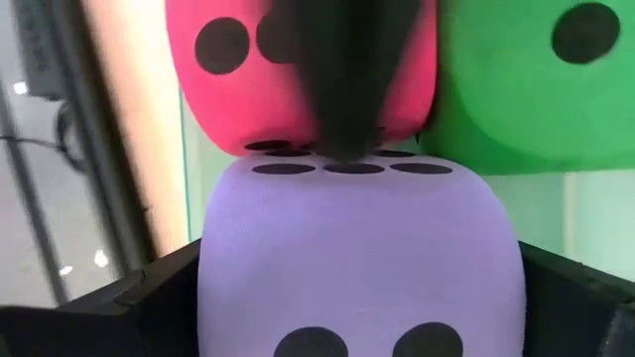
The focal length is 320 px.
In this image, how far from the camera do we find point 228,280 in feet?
0.209

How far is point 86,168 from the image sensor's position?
0.609 ft

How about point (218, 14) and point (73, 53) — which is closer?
point (218, 14)

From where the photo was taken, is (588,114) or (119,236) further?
(119,236)

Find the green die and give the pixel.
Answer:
(537, 89)

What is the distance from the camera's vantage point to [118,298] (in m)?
0.061

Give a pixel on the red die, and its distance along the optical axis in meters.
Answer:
(248, 89), 0.075 meters

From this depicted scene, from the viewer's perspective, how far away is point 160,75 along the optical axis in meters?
0.184

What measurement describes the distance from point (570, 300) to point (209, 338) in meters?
0.075

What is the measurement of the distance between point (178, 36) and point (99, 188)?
0.497ft

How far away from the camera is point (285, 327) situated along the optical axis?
0.060 metres

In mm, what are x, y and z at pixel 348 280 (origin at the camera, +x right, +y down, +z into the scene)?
(5, 19, 62)

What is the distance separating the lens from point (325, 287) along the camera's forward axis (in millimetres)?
61

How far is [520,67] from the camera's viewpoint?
0.258ft

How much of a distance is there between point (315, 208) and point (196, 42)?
47 mm

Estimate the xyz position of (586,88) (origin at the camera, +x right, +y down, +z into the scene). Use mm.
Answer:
(66, -23, 78)

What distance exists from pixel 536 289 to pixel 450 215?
0.031m

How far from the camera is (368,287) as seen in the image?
6.2cm
